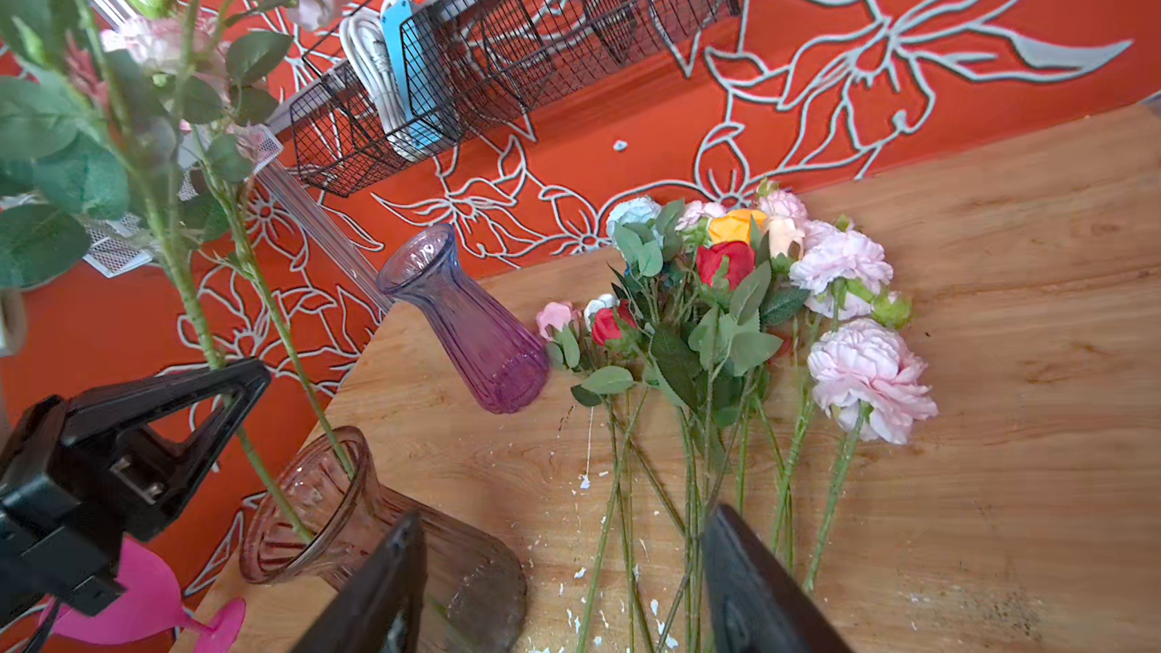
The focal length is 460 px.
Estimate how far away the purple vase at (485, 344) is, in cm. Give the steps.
Actual size: about 22.9 cm
Edges: (406, 244), (530, 402)
Apparent size = sqrt((530 - 406)^2 + (402 - 244)^2) = 201 px
Distance from the camera = focal length * actual size / apparent size = 460 * 22.9 / 201 = 52.4 cm
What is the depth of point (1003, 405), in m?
0.34
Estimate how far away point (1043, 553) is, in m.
0.28
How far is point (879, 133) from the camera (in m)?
0.56
